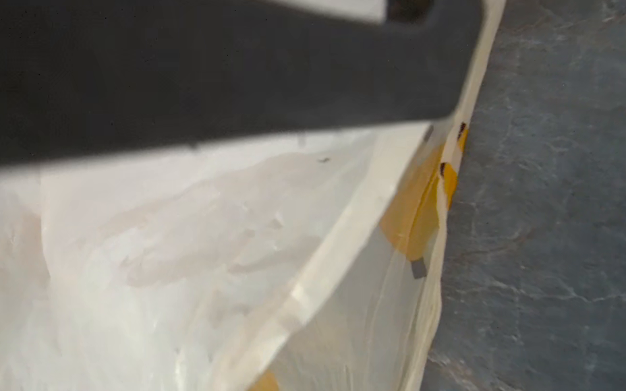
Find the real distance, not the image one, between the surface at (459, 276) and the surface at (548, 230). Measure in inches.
1.4
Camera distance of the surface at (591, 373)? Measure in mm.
187
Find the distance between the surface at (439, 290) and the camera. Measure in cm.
20.6
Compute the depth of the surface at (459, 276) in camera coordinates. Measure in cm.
20.6
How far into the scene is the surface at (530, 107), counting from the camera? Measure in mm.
219
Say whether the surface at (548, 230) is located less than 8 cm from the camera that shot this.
No.
